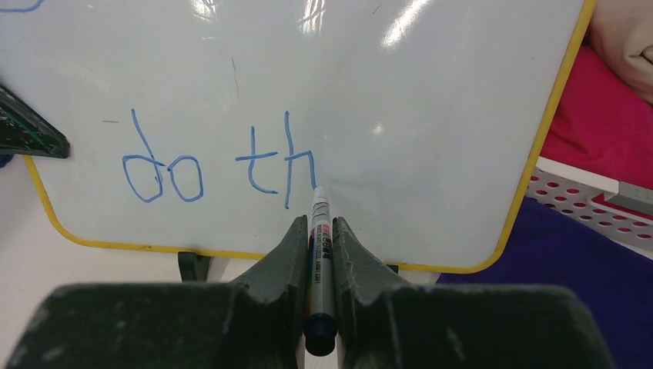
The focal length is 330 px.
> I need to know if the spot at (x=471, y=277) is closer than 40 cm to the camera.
Yes
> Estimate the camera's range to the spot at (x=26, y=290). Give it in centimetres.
Roughly 27.7 cm
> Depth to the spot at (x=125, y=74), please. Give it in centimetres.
Roughly 20.7 cm
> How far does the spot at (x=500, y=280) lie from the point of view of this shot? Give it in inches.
Roughly 10.4 in
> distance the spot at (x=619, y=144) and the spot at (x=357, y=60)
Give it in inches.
Roughly 8.6 in
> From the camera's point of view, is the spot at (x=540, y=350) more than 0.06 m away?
No
